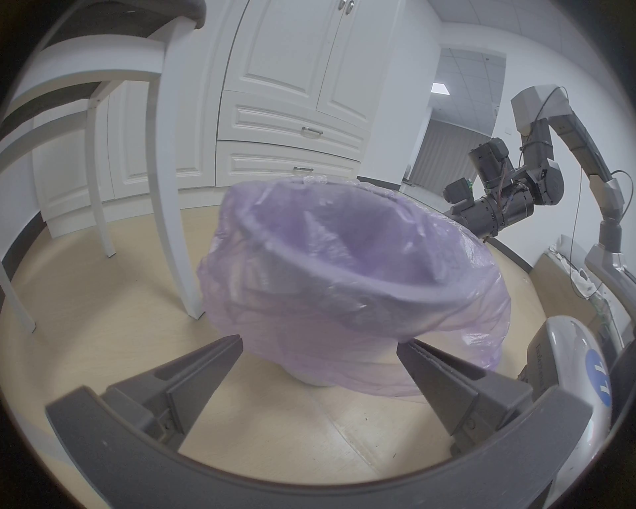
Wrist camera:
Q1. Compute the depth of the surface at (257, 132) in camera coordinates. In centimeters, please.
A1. Close to 55.6 centimeters.

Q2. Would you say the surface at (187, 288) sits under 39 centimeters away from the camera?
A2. Yep

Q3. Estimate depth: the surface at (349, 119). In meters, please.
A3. The camera is 0.729 meters from the surface at (349, 119).

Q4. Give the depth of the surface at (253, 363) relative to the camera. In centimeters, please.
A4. Roughly 23.0 centimeters.

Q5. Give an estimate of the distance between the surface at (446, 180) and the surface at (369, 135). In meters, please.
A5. I get 5.851 meters.

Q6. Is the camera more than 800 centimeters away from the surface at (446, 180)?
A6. Nope

